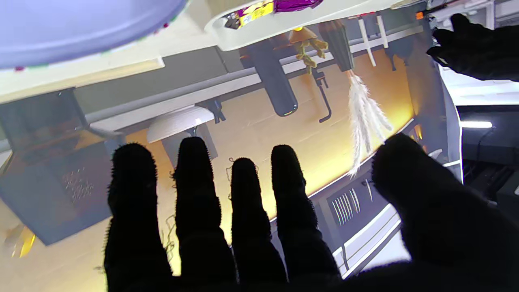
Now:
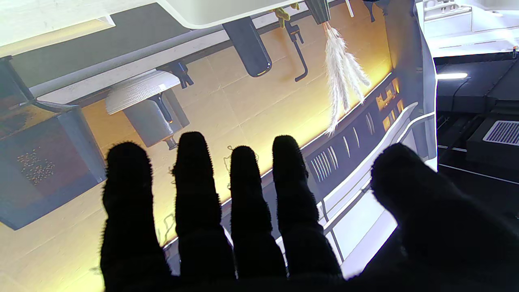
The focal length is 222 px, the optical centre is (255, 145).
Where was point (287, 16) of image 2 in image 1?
[313, 63]
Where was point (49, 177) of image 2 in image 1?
[87, 197]
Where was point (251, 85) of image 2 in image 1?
[278, 124]
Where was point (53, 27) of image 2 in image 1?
[114, 65]
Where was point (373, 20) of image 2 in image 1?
[394, 69]
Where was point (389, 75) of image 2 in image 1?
[411, 121]
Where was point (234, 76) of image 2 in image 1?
[262, 114]
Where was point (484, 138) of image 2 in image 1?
[516, 192]
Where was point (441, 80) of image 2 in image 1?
[466, 128]
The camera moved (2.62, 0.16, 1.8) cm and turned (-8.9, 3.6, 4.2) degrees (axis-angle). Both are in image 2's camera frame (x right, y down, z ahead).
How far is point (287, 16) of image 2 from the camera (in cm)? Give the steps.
In image 1: (313, 63)
Lens distortion: small
Without the rotation = (313, 63) rotated by (8.9, -3.6, -4.2) degrees = (294, 19)
Parallax in x = 294 - 287 = 7 px, too small to triangulate
Estimated depth ≈ 63.8 cm
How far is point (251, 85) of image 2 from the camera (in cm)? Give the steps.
In image 1: (278, 124)
Lens distortion: small
Without the rotation = (278, 124) rotated by (8.9, -3.6, -4.2) degrees = (261, 87)
Parallax in x = 261 - 251 = 10 px
Pixels from centre = 261 - 255 = 6 px
Depth = (focal length * move right - pixels from centre * move ahead) / parallax = (222 * 2.62 - 6 * 1.8) / 10 = (581.64 - 10.8) / 10 = 570.84 / 10 = 57.1 cm
